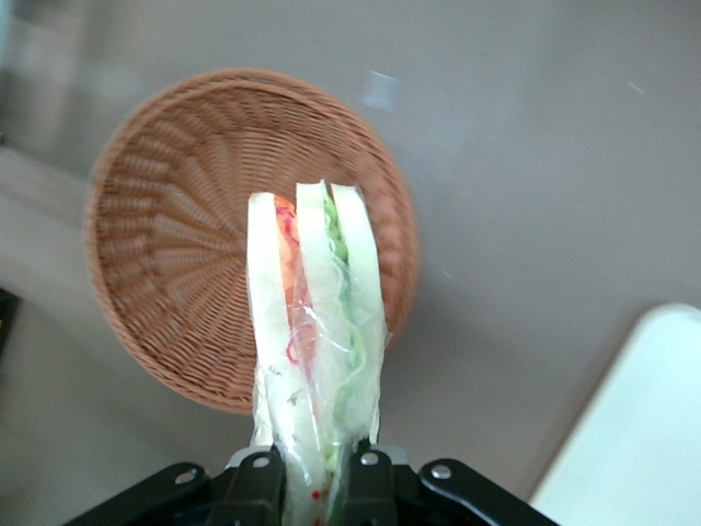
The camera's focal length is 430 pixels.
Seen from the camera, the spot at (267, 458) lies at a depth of 11.5 cm.
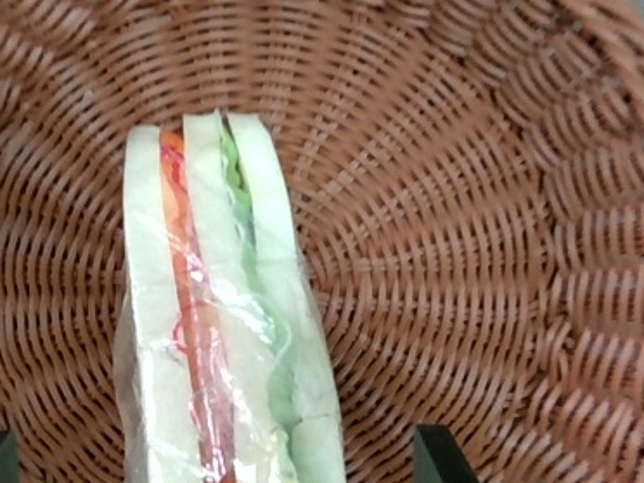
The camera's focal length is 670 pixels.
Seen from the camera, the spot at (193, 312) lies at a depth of 17.6 cm.
